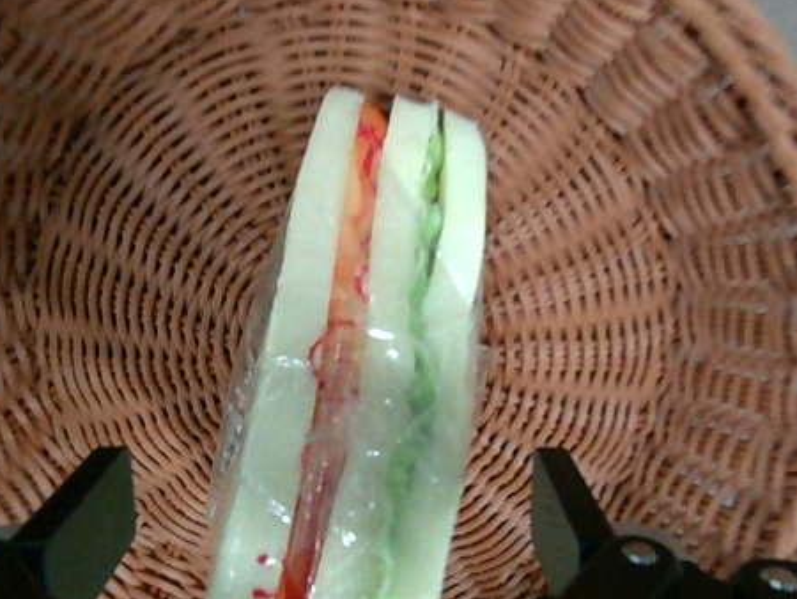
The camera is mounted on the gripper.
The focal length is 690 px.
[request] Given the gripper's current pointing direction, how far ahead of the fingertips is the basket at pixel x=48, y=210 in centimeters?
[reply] 7.3cm
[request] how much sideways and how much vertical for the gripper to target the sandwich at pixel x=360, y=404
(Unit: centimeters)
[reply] right: 0.2cm, up: 1.9cm
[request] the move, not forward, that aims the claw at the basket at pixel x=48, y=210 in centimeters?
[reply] left: 10.5cm, up: 5.6cm
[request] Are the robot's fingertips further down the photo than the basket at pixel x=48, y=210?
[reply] yes
